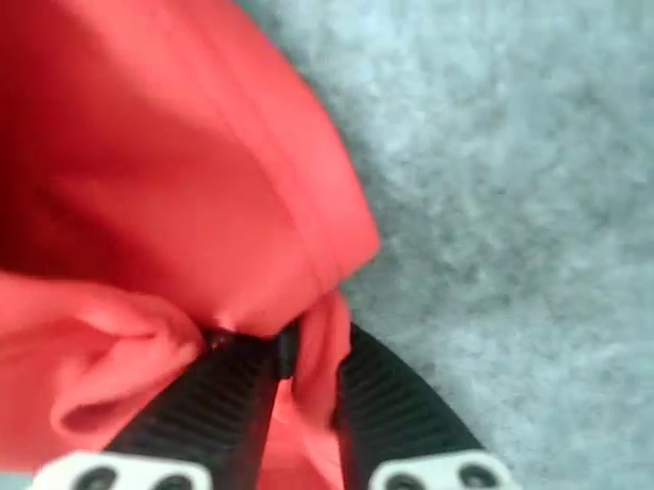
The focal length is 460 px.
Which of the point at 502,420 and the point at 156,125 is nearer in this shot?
the point at 156,125

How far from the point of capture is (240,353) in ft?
0.36

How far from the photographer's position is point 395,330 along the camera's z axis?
12.7cm

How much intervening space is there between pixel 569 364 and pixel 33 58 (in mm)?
146

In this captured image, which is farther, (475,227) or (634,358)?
(634,358)

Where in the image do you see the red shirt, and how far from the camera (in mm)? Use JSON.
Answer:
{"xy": [183, 194], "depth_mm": 98}

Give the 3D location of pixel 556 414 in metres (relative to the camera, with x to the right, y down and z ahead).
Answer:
(0.069, 0.053, 0.146)

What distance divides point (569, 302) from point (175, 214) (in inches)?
3.87

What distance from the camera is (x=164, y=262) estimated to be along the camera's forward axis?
10.7 centimetres

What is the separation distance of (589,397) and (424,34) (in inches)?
4.65

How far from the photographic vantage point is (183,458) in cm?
7.8

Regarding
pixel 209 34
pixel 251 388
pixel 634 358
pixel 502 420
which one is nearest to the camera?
pixel 209 34

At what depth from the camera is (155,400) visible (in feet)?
0.30

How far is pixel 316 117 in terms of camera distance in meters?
0.09

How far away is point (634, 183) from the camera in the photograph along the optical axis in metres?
0.10

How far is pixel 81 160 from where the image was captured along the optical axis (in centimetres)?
9.4

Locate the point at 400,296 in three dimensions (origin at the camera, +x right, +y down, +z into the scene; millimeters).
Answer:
(16, 13, 120)

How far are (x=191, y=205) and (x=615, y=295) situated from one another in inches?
4.10
